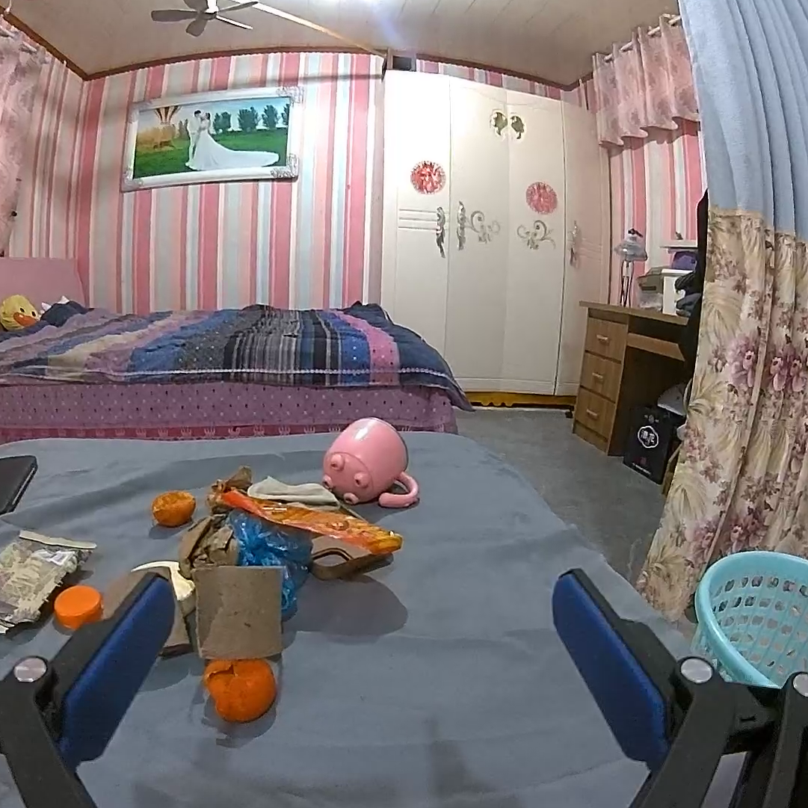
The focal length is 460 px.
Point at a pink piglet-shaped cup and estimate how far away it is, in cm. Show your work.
Pixel: (364, 463)
Edges: (322, 463), (407, 463)
Size in pixels = 407 - 322 = 85 px
Actual size ≈ 9.2 cm
Distance = focal length * actual size / size in pixels = 460 * 9.2 / 85 = 49.8 cm
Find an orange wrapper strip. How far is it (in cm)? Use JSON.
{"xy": [315, 519], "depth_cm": 34.6}
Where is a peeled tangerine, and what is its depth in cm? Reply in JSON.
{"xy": [241, 688], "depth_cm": 21.7}
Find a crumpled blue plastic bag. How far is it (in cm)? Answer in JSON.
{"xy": [266, 546], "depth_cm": 32.5}
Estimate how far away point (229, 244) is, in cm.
300.7
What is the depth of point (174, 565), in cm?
32.4
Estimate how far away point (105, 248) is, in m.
2.891
